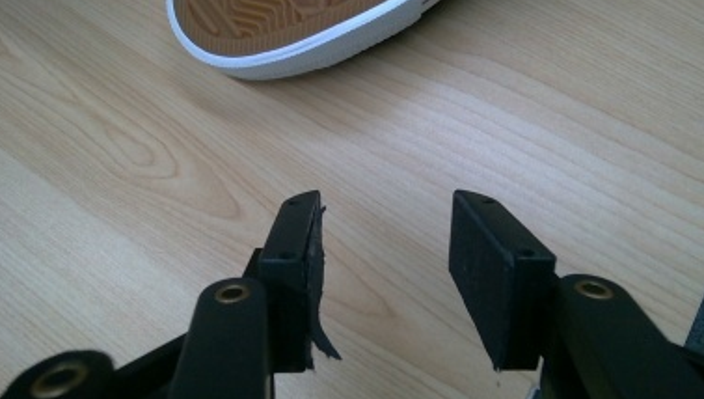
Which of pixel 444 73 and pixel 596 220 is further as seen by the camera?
pixel 444 73

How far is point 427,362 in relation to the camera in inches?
6.30

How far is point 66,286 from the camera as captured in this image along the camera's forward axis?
0.174 meters

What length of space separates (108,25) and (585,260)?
25.7 centimetres

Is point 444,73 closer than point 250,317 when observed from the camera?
No

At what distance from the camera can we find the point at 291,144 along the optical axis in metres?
0.187

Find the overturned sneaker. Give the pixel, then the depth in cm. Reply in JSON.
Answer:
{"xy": [304, 13], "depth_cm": 15.8}

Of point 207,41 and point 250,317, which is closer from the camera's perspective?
point 250,317

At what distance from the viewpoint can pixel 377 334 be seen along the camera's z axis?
16.4 centimetres

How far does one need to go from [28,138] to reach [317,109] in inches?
5.52

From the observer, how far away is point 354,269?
171mm

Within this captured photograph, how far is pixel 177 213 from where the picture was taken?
18.1cm

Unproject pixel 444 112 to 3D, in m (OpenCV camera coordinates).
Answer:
(0.043, -0.041, 0.188)

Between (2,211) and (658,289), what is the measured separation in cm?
28.7

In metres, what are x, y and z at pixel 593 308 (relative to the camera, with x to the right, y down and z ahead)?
(0.038, 0.017, 0.064)

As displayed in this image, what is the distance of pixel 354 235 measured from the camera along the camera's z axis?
175 mm

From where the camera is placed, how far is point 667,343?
5.6cm

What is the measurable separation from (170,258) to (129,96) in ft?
0.280
